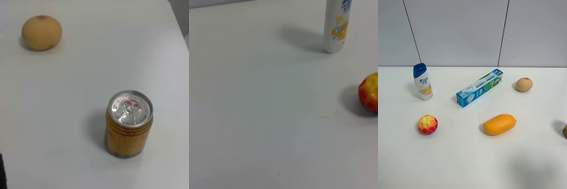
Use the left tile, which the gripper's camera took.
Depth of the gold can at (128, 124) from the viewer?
The depth is 13.2 inches.

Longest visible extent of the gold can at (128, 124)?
About 4.1 inches.

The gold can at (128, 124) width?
Roughly 2.4 inches.

